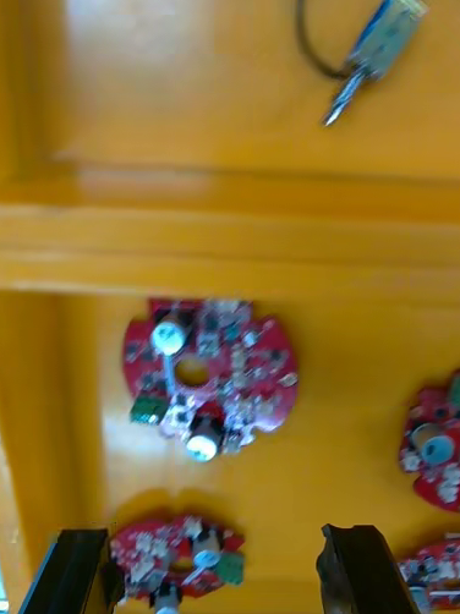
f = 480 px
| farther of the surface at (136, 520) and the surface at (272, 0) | The surface at (136, 520) |
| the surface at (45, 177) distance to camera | 0.192m |
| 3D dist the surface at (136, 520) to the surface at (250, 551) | 0.077m |
